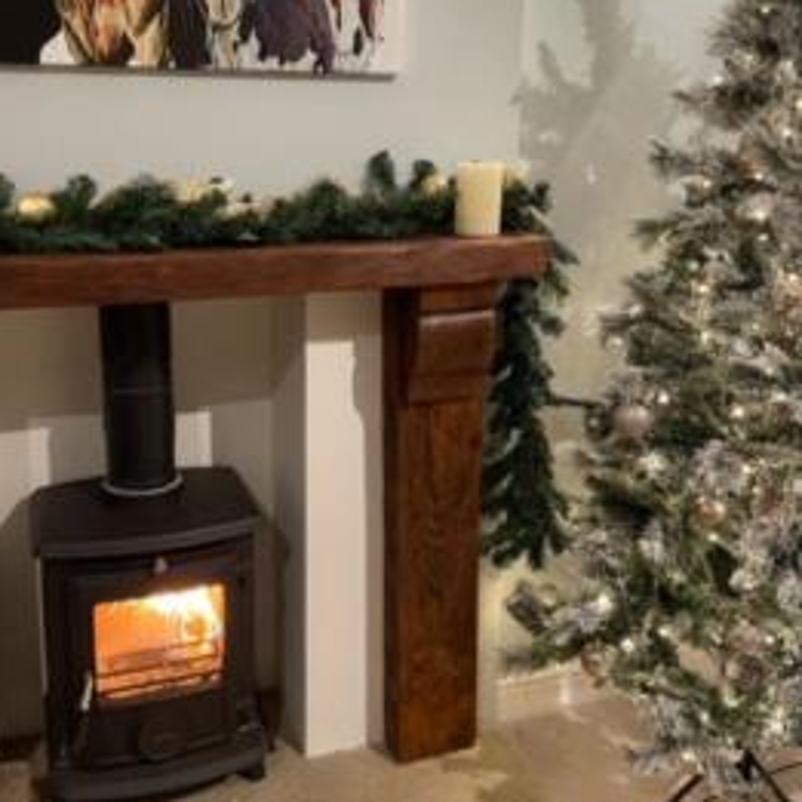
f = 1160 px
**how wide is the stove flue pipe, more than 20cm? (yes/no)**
no

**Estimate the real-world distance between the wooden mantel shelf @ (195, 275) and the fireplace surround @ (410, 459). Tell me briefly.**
That's roughly 62cm.

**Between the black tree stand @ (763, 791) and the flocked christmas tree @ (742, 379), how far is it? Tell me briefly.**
approx 96cm

